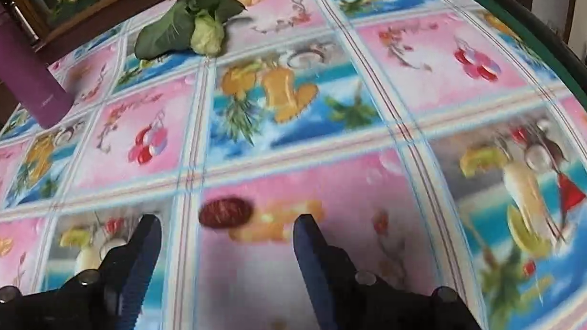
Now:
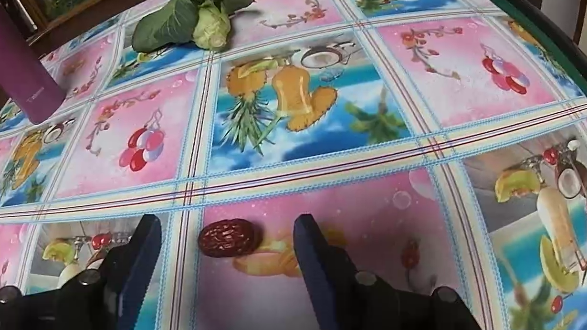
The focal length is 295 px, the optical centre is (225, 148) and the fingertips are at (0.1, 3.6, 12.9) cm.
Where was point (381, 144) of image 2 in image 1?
[355, 130]
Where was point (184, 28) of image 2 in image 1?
[182, 37]
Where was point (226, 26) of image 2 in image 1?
[220, 33]
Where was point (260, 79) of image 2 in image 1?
[250, 80]
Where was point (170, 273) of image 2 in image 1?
[175, 247]
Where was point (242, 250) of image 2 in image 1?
[236, 223]
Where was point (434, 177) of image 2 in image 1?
[402, 156]
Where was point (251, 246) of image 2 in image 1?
[244, 219]
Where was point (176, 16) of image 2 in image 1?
[174, 25]
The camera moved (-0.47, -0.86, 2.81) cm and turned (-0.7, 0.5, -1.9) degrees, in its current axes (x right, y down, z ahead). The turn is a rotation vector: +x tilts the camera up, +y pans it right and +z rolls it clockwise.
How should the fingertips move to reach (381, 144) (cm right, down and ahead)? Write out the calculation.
Same point in image 1: (355, 130)
Lens distortion: too large to triangulate
Depth by eye: about 14.8 cm
Right of the camera: about 8.7 cm
Down from the camera: about -0.2 cm
From the fingertips = (right, down, depth) - fingertips = (8.7, -0.2, 14.8) - (0.1, 3.6, 12.9) = (8.6, -3.8, 1.9) cm
Would the fingertips close on that exact spot? no
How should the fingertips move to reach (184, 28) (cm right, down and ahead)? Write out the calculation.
Same point in image 1: (182, 37)
Lens distortion: small
Without the rotation = (182, 37) rotated by (0.7, -0.5, 1.9) degrees = (183, 31)
Disparity in y = 31 - 28 = 3 px, too small to triangulate
Depth by eye: about 26.8 cm
Right of the camera: about -4.0 cm
Down from the camera: about -11.6 cm
From the fingertips = (right, down, depth) - fingertips = (-4.0, -11.6, 26.8) - (0.1, 3.6, 12.9) = (-4.1, -15.2, 13.9) cm
Would the fingertips close on that exact spot? no
